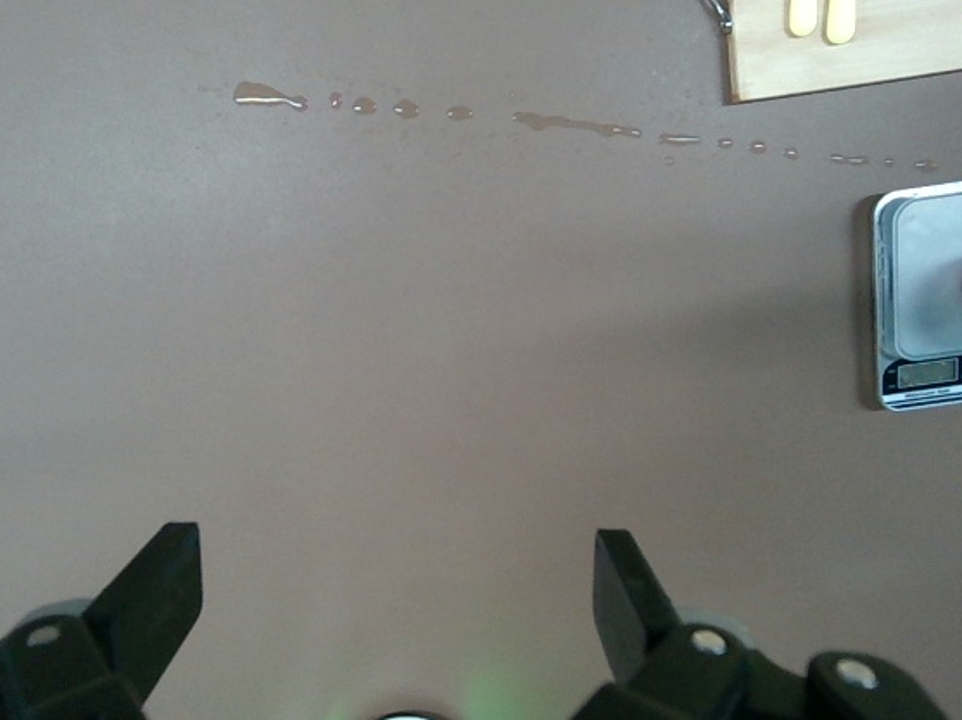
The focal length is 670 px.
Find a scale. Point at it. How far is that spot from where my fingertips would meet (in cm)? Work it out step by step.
Where the fingertips would meet: pixel (398, 566), depth: about 16.4 cm
Scale: pixel (928, 228), depth: about 56.6 cm
Forward = object depth - fingertip depth = 56.6 - 16.4 = 40.2 cm
Right of the fingertips: about 42.7 cm
Down from the fingertips: about -13.4 cm
Straight-line distance = sqrt(forward^2 + right^2 + down^2) = sqrt(40.2^2 + 42.7^2 + (-13.4)^2) = 60.2 cm
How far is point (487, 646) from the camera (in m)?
0.682
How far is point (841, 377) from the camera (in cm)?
63.1
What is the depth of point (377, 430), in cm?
64.0
